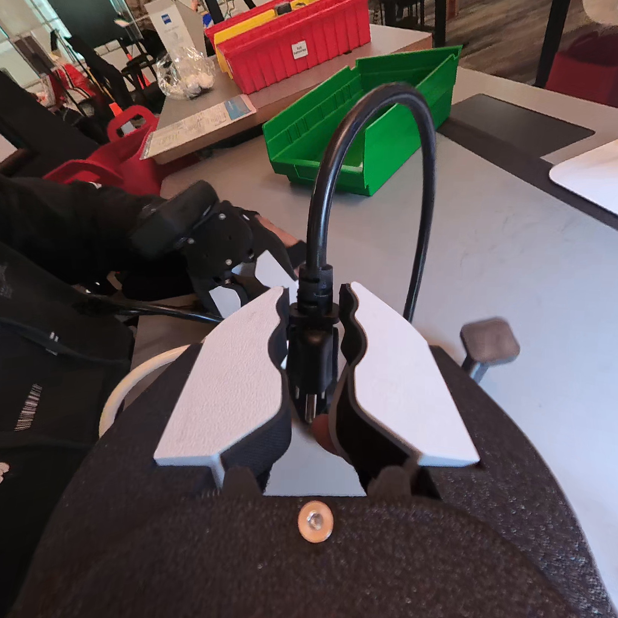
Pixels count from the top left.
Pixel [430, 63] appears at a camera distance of 51.1 cm.
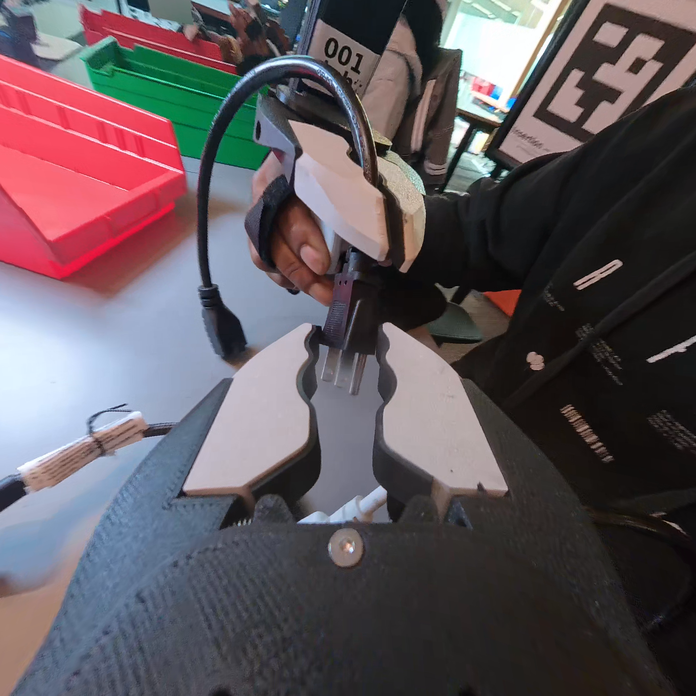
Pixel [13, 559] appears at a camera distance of 16.1 cm.
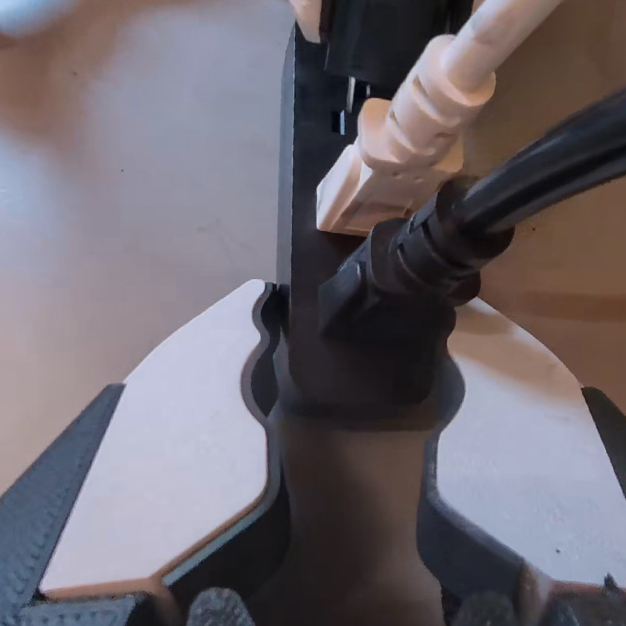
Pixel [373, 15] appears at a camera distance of 10.0 cm.
